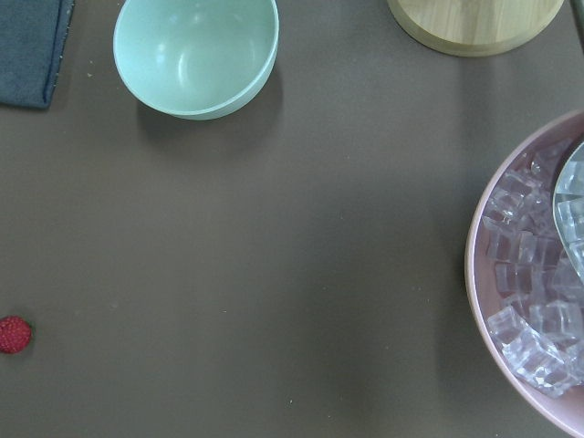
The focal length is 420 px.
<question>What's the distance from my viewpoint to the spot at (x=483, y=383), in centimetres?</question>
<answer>31.8 cm</answer>
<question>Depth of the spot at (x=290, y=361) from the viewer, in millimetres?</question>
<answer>342 mm</answer>
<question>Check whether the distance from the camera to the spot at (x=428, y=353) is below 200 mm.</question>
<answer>no</answer>
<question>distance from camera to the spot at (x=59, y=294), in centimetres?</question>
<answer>37.7 cm</answer>
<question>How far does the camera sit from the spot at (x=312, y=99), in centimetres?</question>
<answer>36.8 cm</answer>
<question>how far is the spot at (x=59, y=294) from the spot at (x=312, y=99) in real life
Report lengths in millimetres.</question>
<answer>284 mm</answer>
